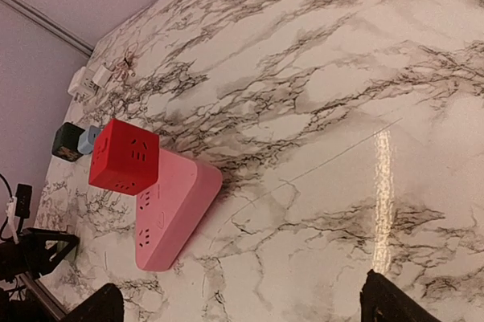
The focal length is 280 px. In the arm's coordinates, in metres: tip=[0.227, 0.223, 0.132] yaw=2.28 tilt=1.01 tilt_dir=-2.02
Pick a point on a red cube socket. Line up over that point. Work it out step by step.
Red cube socket: pixel (126, 150)
Spot straight below the gripper: (327, 286)
Gap right in the image ≈ -0.162 m
Gap up in the image ≈ 0.129 m
Image right, in the arm's axes = (cos(yaw), sin(yaw)) = (cos(2.28), sin(2.28)) = (-0.651, 0.759)
Image up, in the arm's axes = (-sin(yaw), cos(yaw)) = (-0.759, -0.651)
Move = gap right × image right + gap up × image up = -0.162 × (-0.651, 0.759) + 0.129 × (-0.759, -0.651) = (0.008, -0.207) m
Target = tip + move = (0.227, 0.223) + (0.008, -0.207) = (0.235, 0.016) m
Length of the move = √(0.008² + (-0.207)²) = 0.207 m
Lined up to begin with (within 0.02 m)? 0.207 ≥ 0.02, so no
